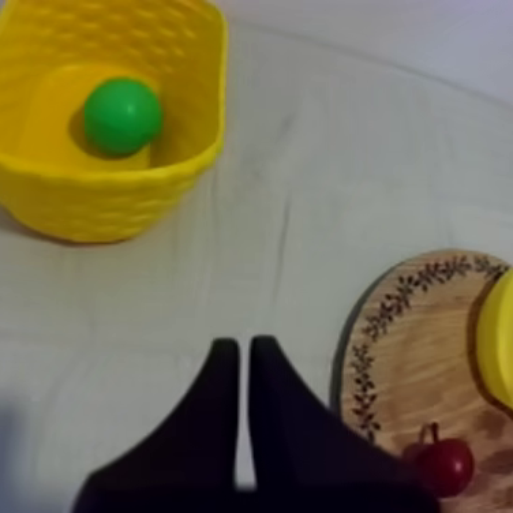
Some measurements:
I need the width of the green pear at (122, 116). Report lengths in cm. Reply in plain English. It's about 7 cm across.
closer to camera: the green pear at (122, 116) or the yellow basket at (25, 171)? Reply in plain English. The yellow basket is closer to the camera.
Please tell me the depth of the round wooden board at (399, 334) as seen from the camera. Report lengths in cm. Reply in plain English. Maybe 45 cm.
